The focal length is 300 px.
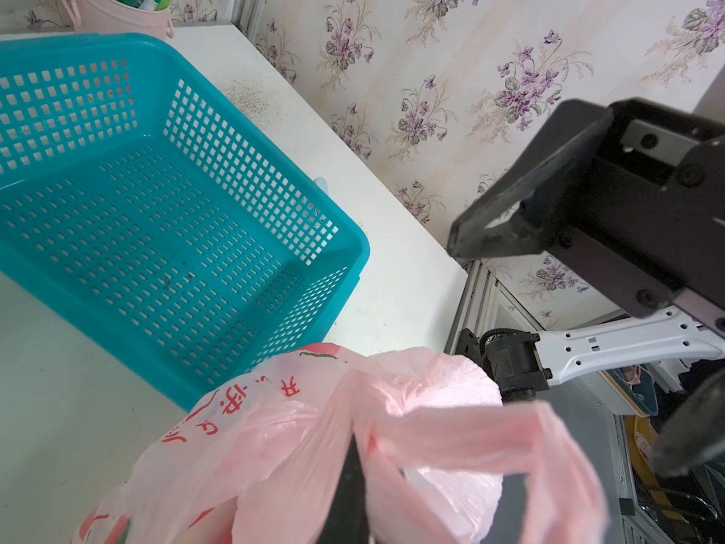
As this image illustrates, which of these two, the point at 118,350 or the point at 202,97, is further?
the point at 202,97

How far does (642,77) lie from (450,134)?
30.8 cm

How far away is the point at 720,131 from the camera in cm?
10.2

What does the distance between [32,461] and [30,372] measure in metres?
0.065

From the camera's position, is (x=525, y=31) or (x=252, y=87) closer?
(x=525, y=31)

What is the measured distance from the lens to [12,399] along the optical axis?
0.252m

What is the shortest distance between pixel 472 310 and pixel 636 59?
18.49 inches

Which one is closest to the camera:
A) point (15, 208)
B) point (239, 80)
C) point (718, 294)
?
point (718, 294)

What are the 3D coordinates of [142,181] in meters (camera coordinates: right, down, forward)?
(-0.266, -0.103, 0.379)

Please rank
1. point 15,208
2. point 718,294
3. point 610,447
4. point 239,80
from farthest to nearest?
point 610,447
point 239,80
point 15,208
point 718,294

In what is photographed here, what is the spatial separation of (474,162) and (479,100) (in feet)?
0.364

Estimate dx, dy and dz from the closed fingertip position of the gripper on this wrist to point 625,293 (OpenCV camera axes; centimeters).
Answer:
(11.9, -4.0, 4.2)

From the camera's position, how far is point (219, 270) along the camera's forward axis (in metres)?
0.385

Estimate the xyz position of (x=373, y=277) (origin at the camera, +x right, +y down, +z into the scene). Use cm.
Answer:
(2.0, 0.8, 52.8)

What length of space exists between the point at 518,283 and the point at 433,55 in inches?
20.10

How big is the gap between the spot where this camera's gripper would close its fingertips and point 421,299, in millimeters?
485

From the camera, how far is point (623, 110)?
11.9 centimetres

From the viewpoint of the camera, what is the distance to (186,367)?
12.62 inches

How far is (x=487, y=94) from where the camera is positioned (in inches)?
22.29

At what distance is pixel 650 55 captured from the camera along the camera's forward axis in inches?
17.57

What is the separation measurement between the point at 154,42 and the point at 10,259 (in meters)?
0.272

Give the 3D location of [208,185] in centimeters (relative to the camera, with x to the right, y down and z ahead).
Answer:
(-20.9, -11.1, 42.2)

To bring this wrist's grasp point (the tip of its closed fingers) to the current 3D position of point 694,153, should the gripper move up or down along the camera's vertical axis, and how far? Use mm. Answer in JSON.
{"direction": "up", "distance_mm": 90}

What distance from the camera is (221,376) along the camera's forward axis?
33.4 centimetres

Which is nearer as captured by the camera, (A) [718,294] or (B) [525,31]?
(A) [718,294]

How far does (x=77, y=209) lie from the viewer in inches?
12.99

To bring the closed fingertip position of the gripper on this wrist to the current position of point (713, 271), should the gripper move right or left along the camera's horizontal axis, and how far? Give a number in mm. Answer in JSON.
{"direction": "right", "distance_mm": 133}
